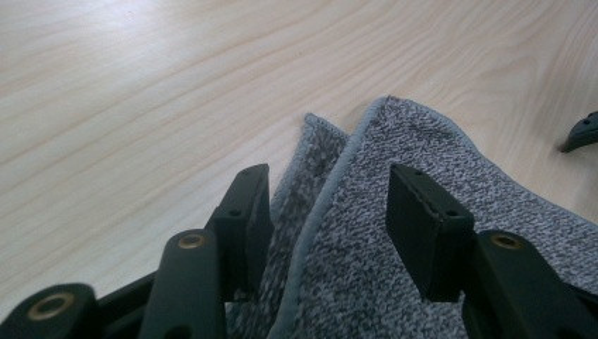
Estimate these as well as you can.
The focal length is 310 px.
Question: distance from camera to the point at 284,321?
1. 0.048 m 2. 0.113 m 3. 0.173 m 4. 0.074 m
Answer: 2

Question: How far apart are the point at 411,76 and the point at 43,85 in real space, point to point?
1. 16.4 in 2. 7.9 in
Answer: 2

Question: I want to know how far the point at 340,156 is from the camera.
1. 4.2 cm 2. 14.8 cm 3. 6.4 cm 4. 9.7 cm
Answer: 2

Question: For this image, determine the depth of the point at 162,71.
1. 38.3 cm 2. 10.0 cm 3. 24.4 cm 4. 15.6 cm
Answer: 4

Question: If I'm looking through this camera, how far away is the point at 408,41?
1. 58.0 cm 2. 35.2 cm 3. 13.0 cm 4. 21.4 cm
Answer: 4

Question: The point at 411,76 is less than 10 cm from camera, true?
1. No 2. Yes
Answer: 1

